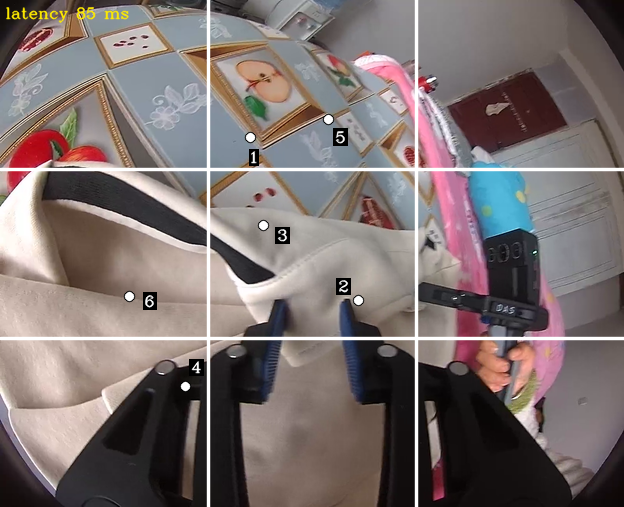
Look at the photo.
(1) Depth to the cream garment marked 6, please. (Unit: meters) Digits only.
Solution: 0.088
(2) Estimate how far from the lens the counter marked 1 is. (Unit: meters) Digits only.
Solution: 0.173
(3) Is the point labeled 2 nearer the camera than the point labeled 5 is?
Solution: yes
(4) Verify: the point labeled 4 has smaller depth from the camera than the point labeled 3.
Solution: yes
